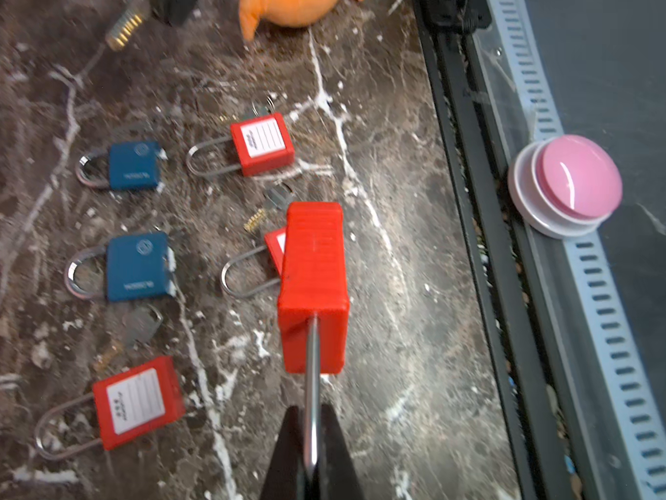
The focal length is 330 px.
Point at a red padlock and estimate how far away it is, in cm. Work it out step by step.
Position in the image: (312, 294)
Edges: (281, 287), (347, 288)
Span in pixels = √((347 - 281)² + (288 - 287)²) = 66 px
Physical span ≈ 1.9 cm
Distance from the camera = focal length × physical span / span in pixels = 330 × 1.9 / 66 = 9.5 cm
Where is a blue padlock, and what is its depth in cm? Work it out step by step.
Position in the image: (133, 157)
Edges: (76, 165), (157, 165)
Span in pixels = 157 - 76 = 81 px
Physical span ≈ 6.7 cm
Distance from the camera = focal length × physical span / span in pixels = 330 × 6.7 / 81 = 27.3 cm
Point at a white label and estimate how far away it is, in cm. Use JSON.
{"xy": [136, 404], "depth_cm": 20.9}
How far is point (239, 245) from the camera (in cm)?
26.6
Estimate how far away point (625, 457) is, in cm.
24.6
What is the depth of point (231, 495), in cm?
21.7
